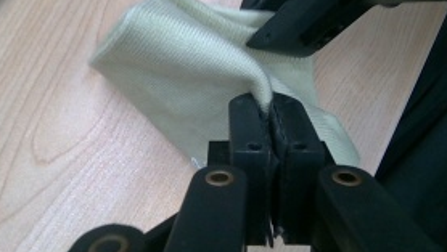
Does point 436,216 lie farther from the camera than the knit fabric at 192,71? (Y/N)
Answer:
Y
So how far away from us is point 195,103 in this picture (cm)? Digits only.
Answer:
10.1
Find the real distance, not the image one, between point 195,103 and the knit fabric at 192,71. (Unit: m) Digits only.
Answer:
0.015
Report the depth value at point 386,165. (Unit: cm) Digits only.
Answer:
22.8
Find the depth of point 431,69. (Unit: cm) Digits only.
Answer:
22.9
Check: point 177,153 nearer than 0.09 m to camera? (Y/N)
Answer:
N
